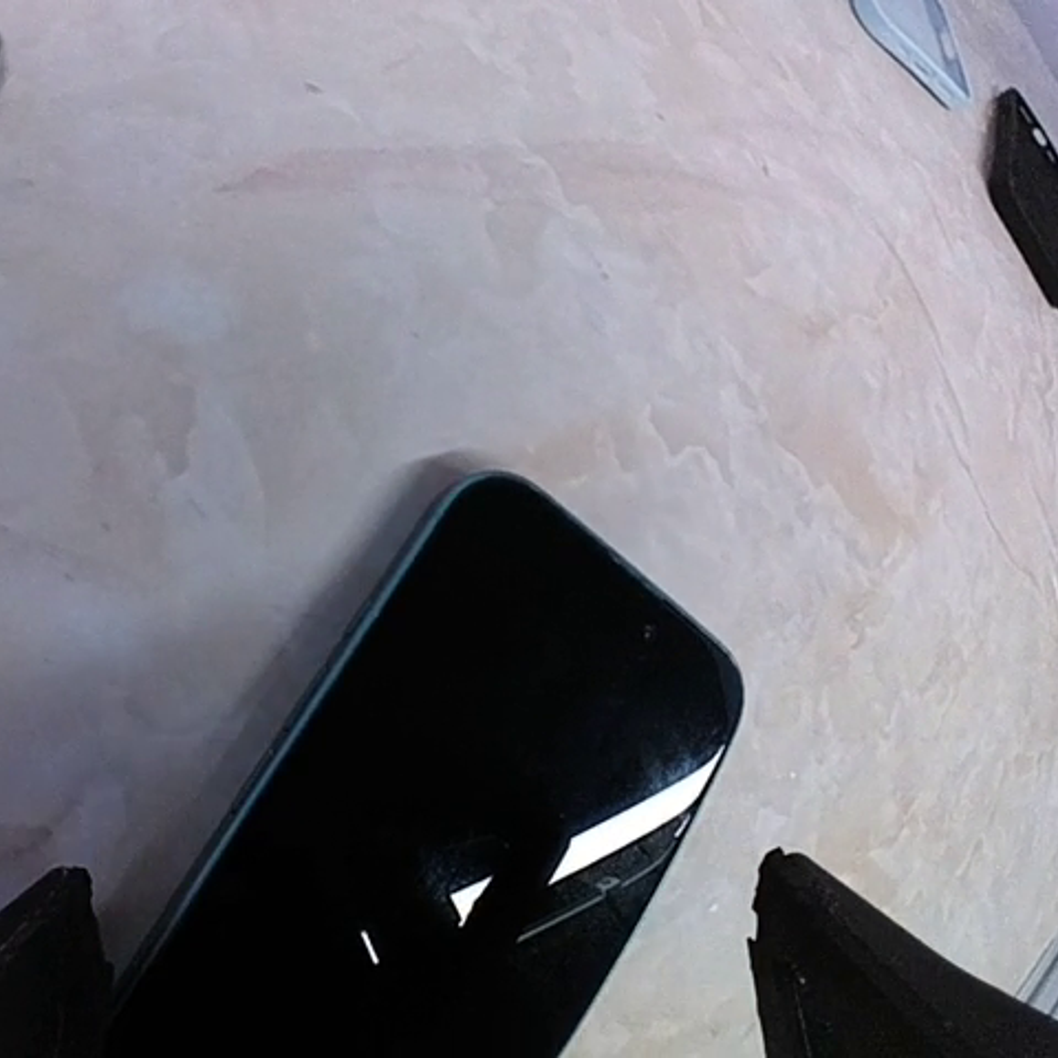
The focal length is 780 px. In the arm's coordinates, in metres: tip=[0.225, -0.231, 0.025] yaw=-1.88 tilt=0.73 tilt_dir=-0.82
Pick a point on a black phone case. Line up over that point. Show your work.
Black phone case: at (1028, 181)
Where the gripper would land: (389, 890)
Offset right in the image: about 0.343 m
Offset up in the image: about 0.248 m
Image right, in the arm's axes = (cos(yaw), sin(yaw)) = (cos(-1.88), sin(-1.88)) = (-0.304, -0.953)
Image up, in the arm's axes = (-sin(yaw), cos(yaw)) = (0.953, -0.304)
Move = offset right * image right + offset up * image up = 0.343 * (-0.304, -0.953) + 0.248 * (0.953, -0.304) = (0.132, -0.402) m
Goal = tip + move = (0.225, -0.231) + (0.132, -0.402) = (0.357, -0.633) m
Length of the move = sqrt(0.132^2 + (-0.402)^2) = 0.423 m
Lined up before the move (within 0.02 m)? 0.423 >= 0.02, so no
